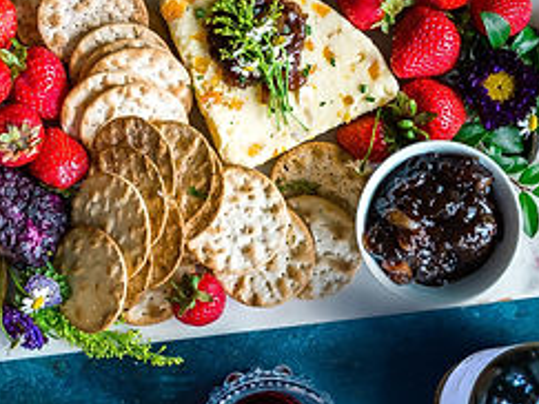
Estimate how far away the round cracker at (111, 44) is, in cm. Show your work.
Endpoints: (68, 70), (163, 38)
True size: about 5.3 cm
Size in the image = sqrt((163 - 68)^2 + (70 - 38)^2) = 100 px
Focal length: about 1650 px
Distance = focal length * true size / size in the image = 1650 * 5.3 / 100 = 87.5 cm
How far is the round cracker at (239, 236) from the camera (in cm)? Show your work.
Endpoints: (274, 184), (224, 289)
True size: about 6.1 cm
Size in the image = sqrt((274 - 224)^2 + (289 - 184)^2) = 116 px
Distance = focal length * true size / size in the image = 1650 * 6.1 / 116 = 86.8 cm
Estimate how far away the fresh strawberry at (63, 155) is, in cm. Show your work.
Endpoints: (72, 136), (51, 188)
True size: about 2.9 cm
Size in the image = sqrt((72 - 51)^2 + (188 - 136)^2) = 56 px
Distance = focal length * true size / size in the image = 1650 * 2.9 / 56 = 85.4 cm
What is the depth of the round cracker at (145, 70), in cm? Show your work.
Endpoints: (93, 63), (193, 100)
True size: about 5.6 cm
Size in the image = sqrt((193 - 93)^2 + (100 - 63)^2) = 107 px
Distance = focal length * true size / size in the image = 1650 * 5.6 / 107 = 86.4 cm
